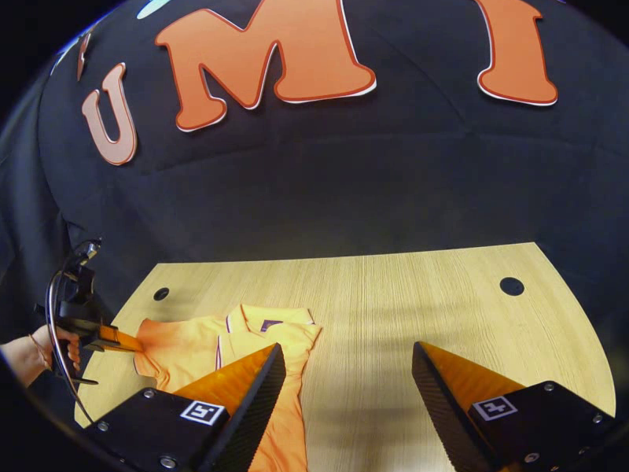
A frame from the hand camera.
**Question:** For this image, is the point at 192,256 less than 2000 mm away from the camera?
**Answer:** yep

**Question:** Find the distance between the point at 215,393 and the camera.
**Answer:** approx. 3 in

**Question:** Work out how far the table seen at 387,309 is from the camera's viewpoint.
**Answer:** approx. 16 in

